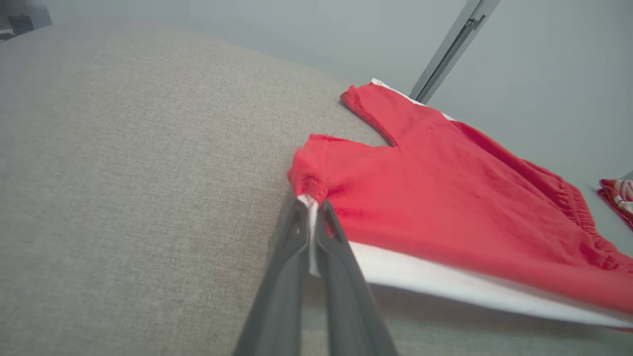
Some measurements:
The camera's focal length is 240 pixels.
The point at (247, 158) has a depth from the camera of 7.6 inches.
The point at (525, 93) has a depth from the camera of 26.9 inches.
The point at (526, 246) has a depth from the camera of 7.9 inches.
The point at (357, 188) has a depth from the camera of 7.2 inches.
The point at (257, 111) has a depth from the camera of 9.2 inches.
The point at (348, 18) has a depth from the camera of 21.7 inches.
